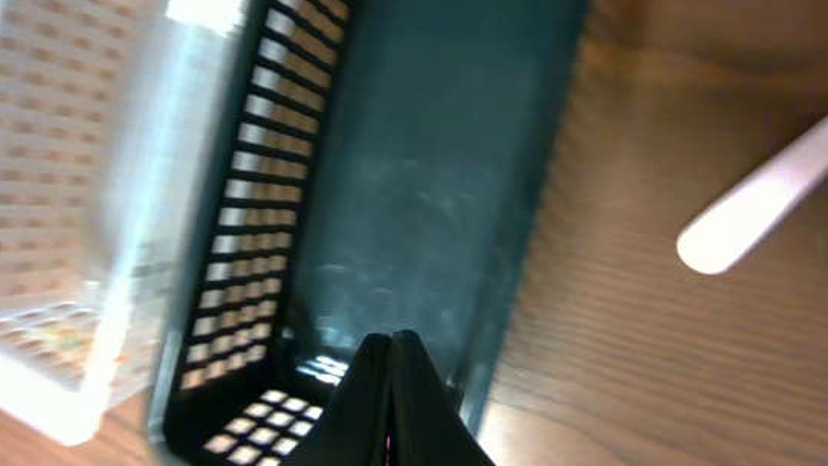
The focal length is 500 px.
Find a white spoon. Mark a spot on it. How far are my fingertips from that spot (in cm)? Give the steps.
Where the fingertips would meet: pixel (387, 370), depth ≈ 9.5 cm
White spoon: pixel (726, 229), depth ≈ 21.9 cm
Ahead = object depth - fingertip depth = 21.9 - 9.5 = 12.4 cm
Right of the fingertips ≈ 15.1 cm
Down from the fingertips ≈ -1.6 cm
Straight-line distance = √(ahead² + right² + down²) = √(12.4² + 15.1² + (-1.6)²) = 19.6 cm
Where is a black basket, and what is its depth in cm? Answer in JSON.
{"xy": [401, 77], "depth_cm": 26.5}
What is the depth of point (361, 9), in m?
0.27
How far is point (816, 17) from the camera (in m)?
0.22
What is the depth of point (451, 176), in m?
0.26
